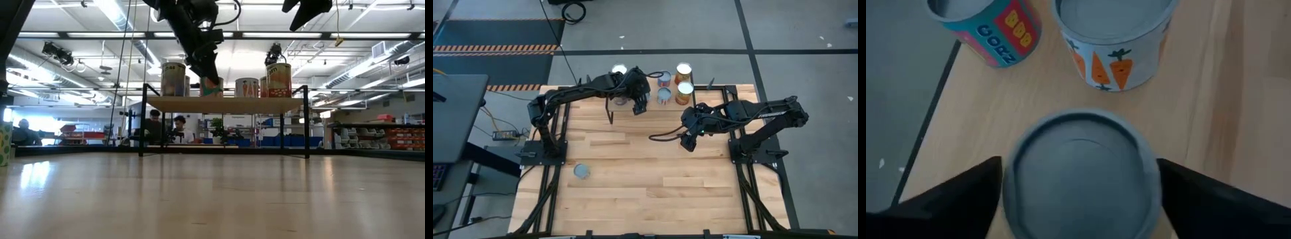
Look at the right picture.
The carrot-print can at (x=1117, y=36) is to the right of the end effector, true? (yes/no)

yes

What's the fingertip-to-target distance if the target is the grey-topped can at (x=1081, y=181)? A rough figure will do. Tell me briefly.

13 millimetres.

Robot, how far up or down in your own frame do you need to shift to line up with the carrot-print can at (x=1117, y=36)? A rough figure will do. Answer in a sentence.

That's 59 millimetres up, gripper frame.

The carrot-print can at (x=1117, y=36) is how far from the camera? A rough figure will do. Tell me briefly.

115 millimetres.

